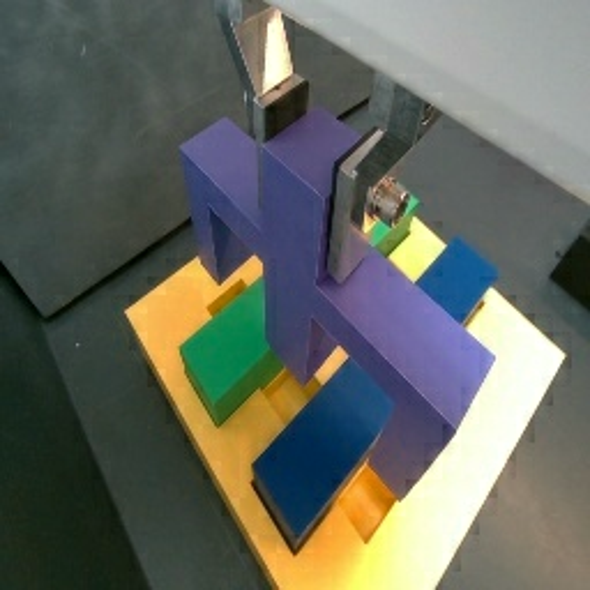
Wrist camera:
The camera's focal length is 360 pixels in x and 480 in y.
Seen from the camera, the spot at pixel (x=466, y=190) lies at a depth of 16.5 inches.
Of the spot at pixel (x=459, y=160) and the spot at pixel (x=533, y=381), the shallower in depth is the spot at pixel (x=533, y=381).
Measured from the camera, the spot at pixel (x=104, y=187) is 12.9 inches away.
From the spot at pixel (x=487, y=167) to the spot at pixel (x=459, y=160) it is 1.3 inches.
